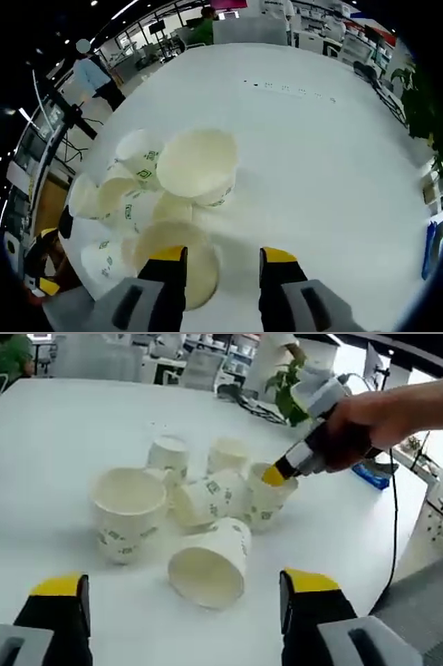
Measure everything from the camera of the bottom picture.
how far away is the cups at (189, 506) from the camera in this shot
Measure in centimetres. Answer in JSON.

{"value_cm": 28.0}

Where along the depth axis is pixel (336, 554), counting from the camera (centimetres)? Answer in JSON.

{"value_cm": 35.5}

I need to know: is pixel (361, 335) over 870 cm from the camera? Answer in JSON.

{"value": false}

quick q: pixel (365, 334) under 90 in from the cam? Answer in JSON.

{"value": false}

